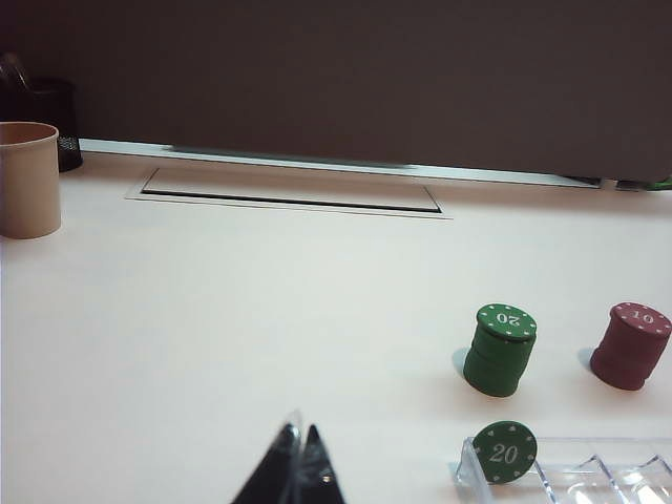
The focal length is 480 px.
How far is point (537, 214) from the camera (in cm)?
65.2
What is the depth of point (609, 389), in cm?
35.4
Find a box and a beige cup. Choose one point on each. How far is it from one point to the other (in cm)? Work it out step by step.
Box: at (587, 478), depth ≈ 28.3 cm
Beige cup: at (28, 179), depth ≈ 42.1 cm
Difference in the image plane ≈ 46.5 cm
Depth difference = 42.1 - 28.3 = 13.8 cm
Total distance = √(difference in the image plane² + depth difference²) = √(46.5² + 13.8²) = 48.5 cm
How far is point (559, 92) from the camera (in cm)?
67.5
